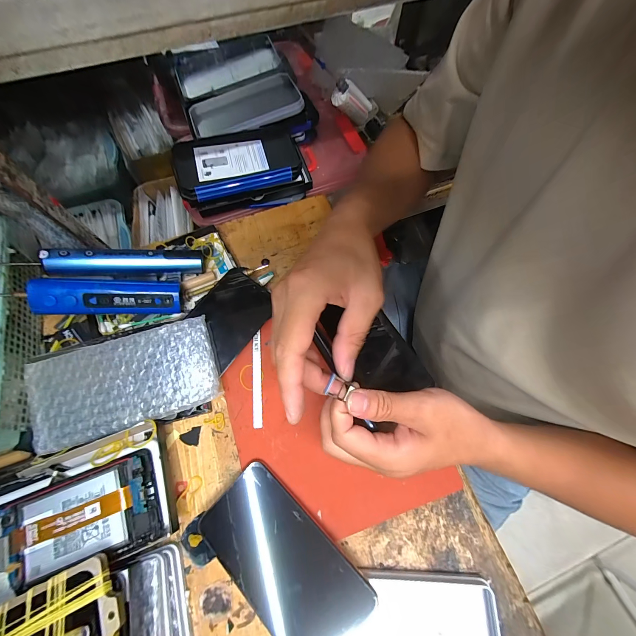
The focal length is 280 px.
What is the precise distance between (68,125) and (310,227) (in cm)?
57.4

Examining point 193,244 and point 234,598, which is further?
point 193,244

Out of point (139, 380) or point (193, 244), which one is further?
point (193, 244)

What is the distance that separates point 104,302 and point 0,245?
0.406 feet

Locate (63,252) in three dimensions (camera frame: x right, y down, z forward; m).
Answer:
(-0.264, -0.068, 0.287)

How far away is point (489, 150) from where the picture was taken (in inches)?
9.54

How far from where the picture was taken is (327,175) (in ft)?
1.521

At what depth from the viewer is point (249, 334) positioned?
0.316 metres

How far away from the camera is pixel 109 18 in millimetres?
193

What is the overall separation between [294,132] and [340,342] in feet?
1.358

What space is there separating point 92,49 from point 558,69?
326 millimetres

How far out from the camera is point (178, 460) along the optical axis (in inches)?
11.19

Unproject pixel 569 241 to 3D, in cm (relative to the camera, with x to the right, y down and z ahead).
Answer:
(18.1, -5.5, 19.9)

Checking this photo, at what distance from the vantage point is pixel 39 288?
26.7cm

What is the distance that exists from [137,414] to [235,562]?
16.0 centimetres

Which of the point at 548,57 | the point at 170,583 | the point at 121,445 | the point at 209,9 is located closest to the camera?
the point at 548,57

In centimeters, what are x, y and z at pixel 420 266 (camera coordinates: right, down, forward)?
(19.1, -9.6, 52.1)

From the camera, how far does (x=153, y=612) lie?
0.210 m

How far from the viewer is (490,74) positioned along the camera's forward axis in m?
0.221

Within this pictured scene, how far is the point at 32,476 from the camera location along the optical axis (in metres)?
0.255

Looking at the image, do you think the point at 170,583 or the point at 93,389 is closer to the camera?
the point at 170,583

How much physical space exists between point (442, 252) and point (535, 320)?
0.131 meters

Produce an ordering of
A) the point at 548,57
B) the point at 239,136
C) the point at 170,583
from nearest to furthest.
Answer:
the point at 548,57 → the point at 170,583 → the point at 239,136
